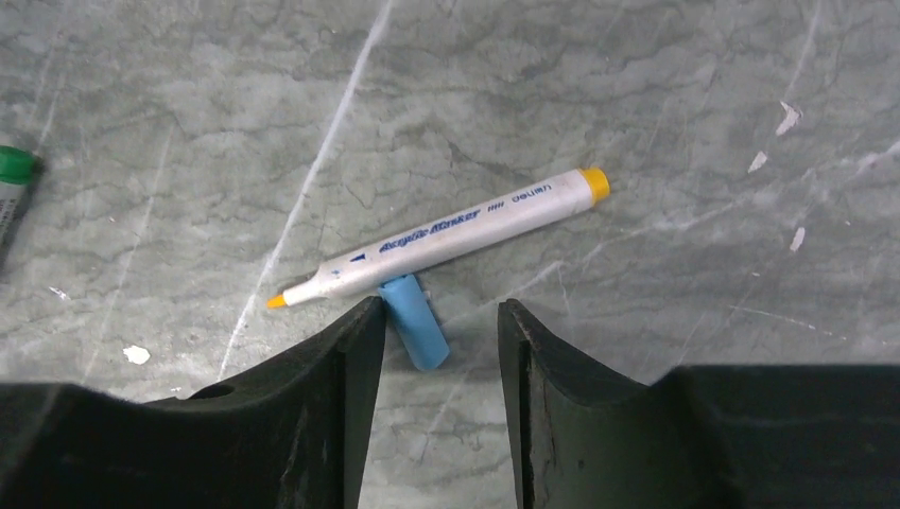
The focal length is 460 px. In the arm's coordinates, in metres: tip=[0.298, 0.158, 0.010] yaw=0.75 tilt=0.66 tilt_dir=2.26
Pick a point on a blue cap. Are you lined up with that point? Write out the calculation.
Blue cap: pixel (417, 328)
Going straight down, the gripper lands at: (440, 305)
Gap right in the image ≈ -0.008 m
Gap up in the image ≈ -0.006 m
Image right, in the arm's axes = (cos(yaw), sin(yaw)) = (cos(0.75), sin(0.75)) = (0.732, 0.682)
Image up, in the arm's axes = (-sin(yaw), cos(yaw)) = (-0.682, 0.732)
Move = gap right × image right + gap up × image up = -0.008 × (0.732, 0.682) + (-0.006) × (-0.682, 0.732) = (-0.002, -0.010) m
Target = tip + move = (0.298, 0.158) + (-0.002, -0.010) = (0.296, 0.148) m
Length of the move = √((-0.002)² + (-0.010)²) = 0.010 m
Lined up (within 0.02 m)? 0.010 < 0.02, so yes
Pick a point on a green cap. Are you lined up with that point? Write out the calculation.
Green cap: pixel (17, 169)
Going straight down, the gripper lands at: (440, 305)
Gap right in the image ≈ -0.121 m
Gap up in the image ≈ 0.046 m
Image right, in the arm's axes = (cos(yaw), sin(yaw)) = (cos(0.75), sin(0.75)) = (0.732, 0.682)
Image up, in the arm's axes = (-sin(yaw), cos(yaw)) = (-0.682, 0.732)
Move = gap right × image right + gap up × image up = -0.121 × (0.732, 0.682) + 0.046 × (-0.682, 0.732) = (-0.120, -0.049) m
Target = tip + move = (0.298, 0.158) + (-0.120, -0.049) = (0.178, 0.109) m
Length of the move = √((-0.120)² + (-0.049)²) = 0.130 m
Lined up (within 0.02 m)? 0.130 ≥ 0.02, so no
